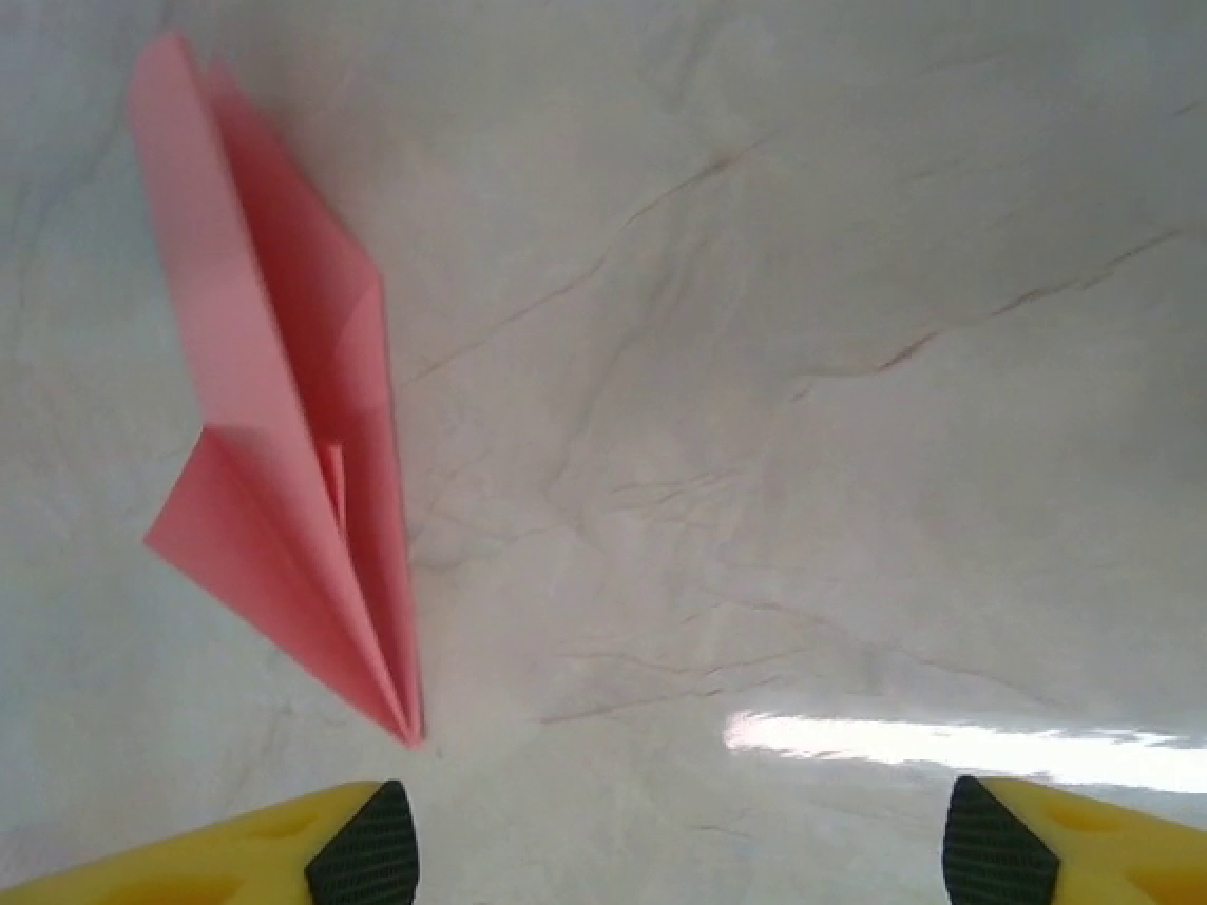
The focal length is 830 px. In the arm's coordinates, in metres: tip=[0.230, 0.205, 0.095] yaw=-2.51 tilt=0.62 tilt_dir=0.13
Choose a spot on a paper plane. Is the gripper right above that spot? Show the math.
Paper plane: at (285, 467)
Spot straight below the gripper: (905, 621)
Gap right in the image ≈ -0.194 m
Gap up in the image ≈ 0.019 m
Image right, in the arm's axes = (cos(yaw), sin(yaw)) = (cos(-2.51), sin(-2.51)) = (-0.807, -0.590)
Image up, in the arm's axes = (-sin(yaw), cos(yaw)) = (0.590, -0.807)
Move = gap right × image right + gap up × image up = -0.194 × (-0.807, -0.590) + 0.019 × (0.590, -0.807) = (0.168, 0.099) m
New position = tip + move = (0.230, 0.205) + (0.168, 0.099) = (0.398, 0.304) m
Length of the move = √(0.168² + 0.099²) = 0.195 m
Lined up (within 0.02 m)? 0.195 ≥ 0.02, so no
